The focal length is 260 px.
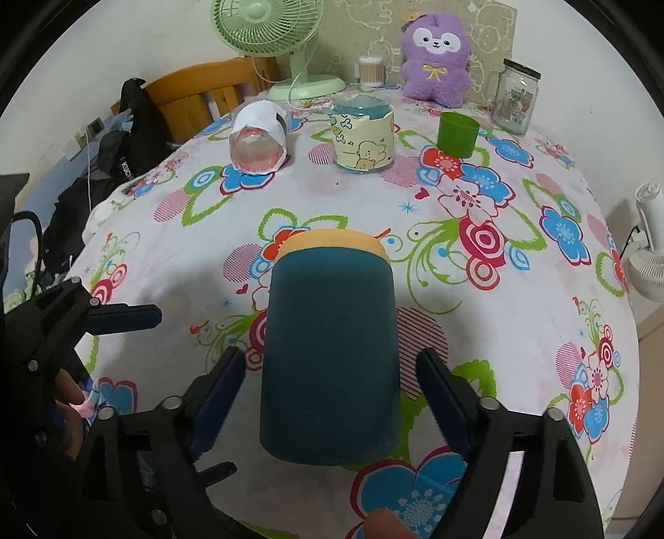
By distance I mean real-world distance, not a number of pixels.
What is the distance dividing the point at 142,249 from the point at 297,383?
0.241 metres

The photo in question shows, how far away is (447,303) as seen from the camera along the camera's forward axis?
16.1 cm

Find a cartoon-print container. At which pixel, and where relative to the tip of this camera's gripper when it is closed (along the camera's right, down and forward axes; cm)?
(363,137), offset (2.9, -16.8, 7.3)

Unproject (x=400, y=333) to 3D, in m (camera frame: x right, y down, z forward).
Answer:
(0.044, 0.032, 0.153)

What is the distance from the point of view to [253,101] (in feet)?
1.434

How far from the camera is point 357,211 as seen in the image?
213mm

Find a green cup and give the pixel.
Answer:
(456, 135)

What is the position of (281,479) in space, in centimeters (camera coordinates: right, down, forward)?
(-2.8, 11.1, 11.1)

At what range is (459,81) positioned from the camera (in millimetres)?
316

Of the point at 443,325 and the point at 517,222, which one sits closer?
the point at 443,325

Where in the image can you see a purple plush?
[436,54]

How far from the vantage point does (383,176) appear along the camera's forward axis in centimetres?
23.8

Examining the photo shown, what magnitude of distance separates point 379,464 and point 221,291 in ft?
0.524

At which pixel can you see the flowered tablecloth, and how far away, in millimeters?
(518, 331), 142 millimeters

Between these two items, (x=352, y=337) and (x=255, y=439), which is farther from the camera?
(x=255, y=439)

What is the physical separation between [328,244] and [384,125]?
154mm

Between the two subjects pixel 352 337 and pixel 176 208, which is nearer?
pixel 352 337

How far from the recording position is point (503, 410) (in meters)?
0.064

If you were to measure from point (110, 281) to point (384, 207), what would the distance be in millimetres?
295

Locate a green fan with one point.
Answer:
[270,29]

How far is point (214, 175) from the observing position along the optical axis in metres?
0.275

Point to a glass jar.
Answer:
[515,97]

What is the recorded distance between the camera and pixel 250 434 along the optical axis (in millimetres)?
126
